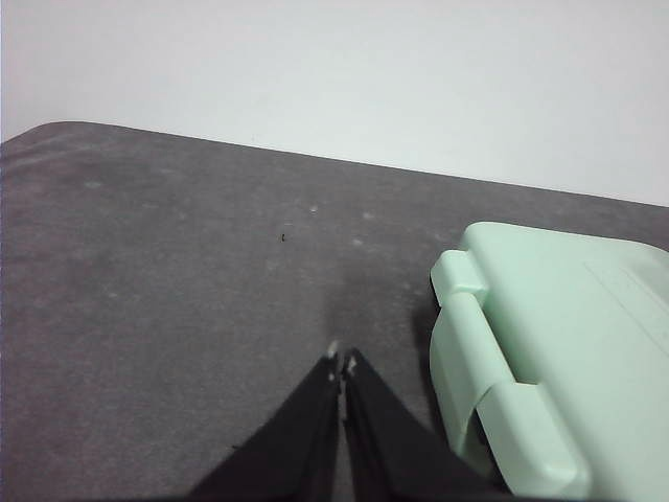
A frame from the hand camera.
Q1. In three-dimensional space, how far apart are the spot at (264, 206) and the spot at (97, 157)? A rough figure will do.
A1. About 9 inches

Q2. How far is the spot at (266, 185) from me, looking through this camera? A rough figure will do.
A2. About 23 inches

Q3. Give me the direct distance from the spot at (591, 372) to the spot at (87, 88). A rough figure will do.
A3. About 27 inches

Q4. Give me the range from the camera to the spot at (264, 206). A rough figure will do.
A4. About 21 inches

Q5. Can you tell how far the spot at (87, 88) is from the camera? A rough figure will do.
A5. About 25 inches

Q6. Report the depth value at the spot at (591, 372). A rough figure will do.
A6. About 9 inches

